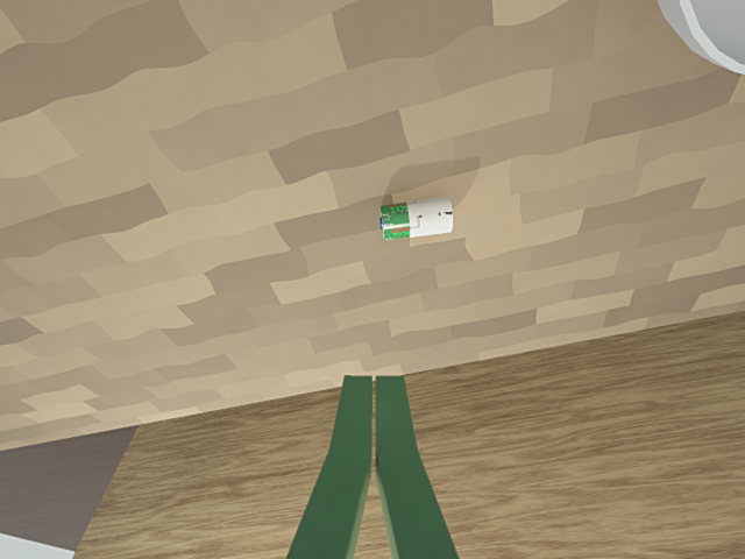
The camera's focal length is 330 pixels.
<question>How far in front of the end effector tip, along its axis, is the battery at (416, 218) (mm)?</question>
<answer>149 mm or so.</answer>
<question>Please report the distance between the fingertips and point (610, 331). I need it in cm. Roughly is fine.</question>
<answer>The gap is 37 cm.</answer>
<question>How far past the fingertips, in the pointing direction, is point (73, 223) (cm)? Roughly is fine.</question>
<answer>16 cm.</answer>
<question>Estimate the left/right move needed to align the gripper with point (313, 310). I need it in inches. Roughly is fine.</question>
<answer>Just about 2 in to the left.</answer>
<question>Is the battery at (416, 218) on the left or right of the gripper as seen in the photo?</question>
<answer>Right.</answer>
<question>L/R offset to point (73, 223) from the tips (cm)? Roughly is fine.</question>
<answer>That's 23 cm to the left.</answer>
